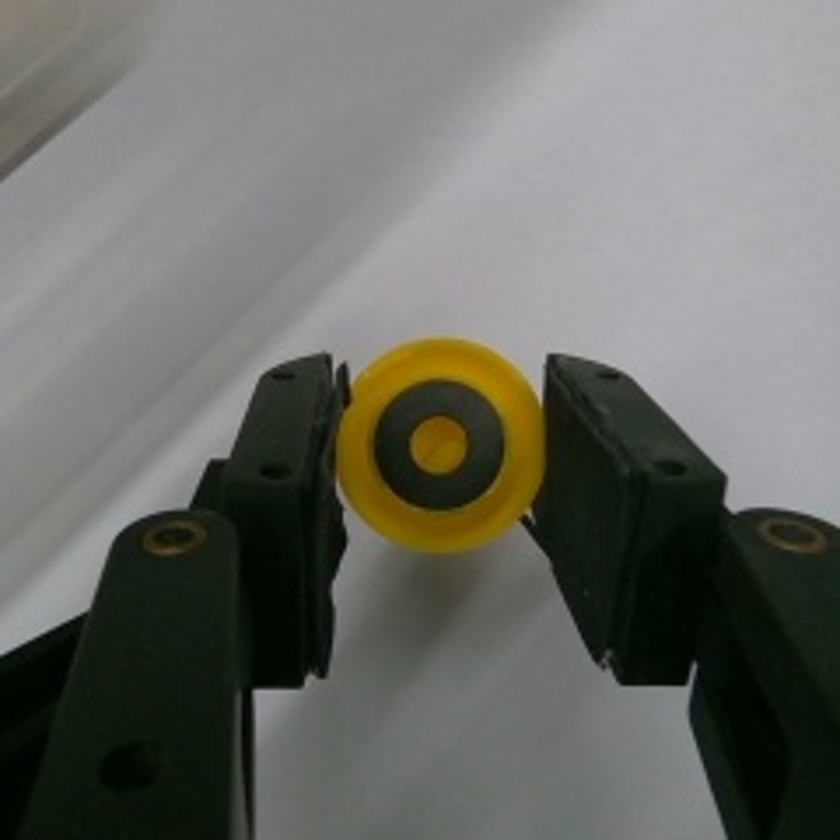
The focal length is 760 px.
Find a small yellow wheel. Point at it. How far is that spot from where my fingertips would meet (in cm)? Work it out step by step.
Where the fingertips would meet: at (453, 470), depth ≈ 11.4 cm
Small yellow wheel: at (442, 418), depth ≈ 9.4 cm
Forward = object depth - fingertip depth = 9.4 - 11.4 = -2.0 cm
Right of the fingertips ≈ -0.3 cm
Down from the fingertips ≈ -0.8 cm
Straight-line distance = √(forward² + right² + down²) = √((-2.0)² + (-0.3)² + (-0.8)²) = 2.2 cm
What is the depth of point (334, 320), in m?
0.143
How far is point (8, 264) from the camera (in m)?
0.148
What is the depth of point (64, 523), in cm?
13.3
